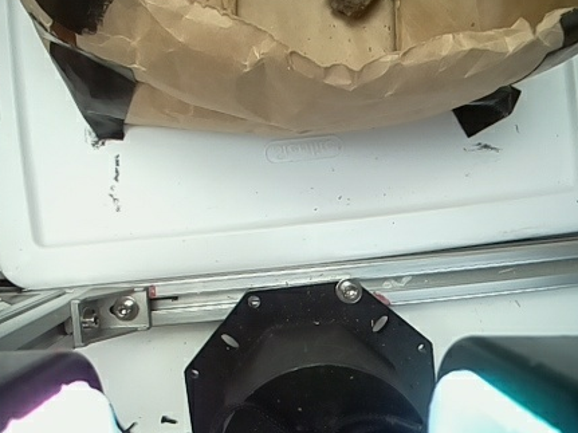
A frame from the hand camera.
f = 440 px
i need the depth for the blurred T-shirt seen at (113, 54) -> Blurred T-shirt not visible.
